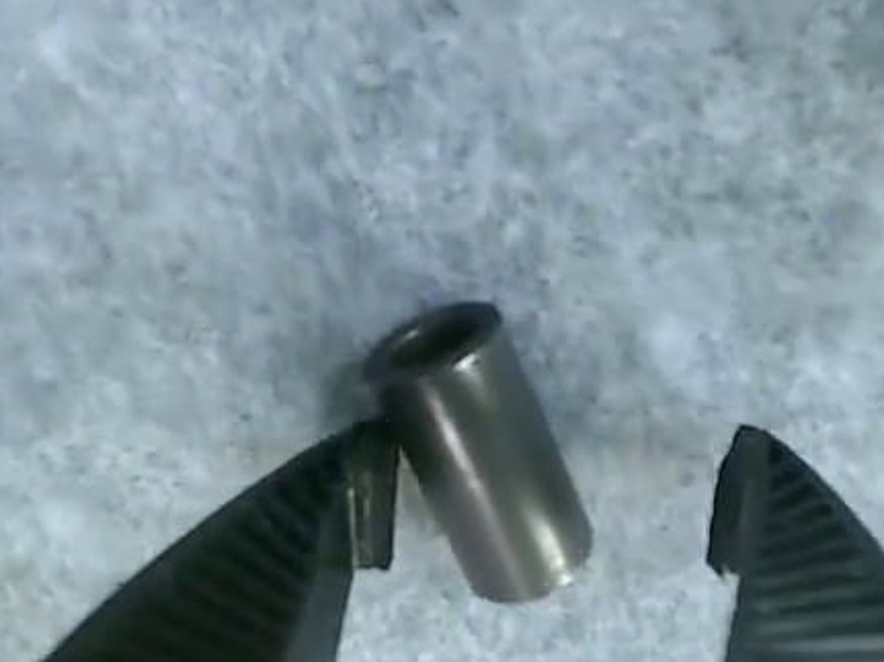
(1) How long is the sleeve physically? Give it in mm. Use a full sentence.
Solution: Measured end to end, the sleeve is approximately 40 mm.
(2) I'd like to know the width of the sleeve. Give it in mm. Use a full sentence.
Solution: For the sleeve, the width is 18 mm.
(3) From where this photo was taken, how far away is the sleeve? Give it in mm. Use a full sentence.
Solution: Looking through the camera, the sleeve is about 113 mm away.
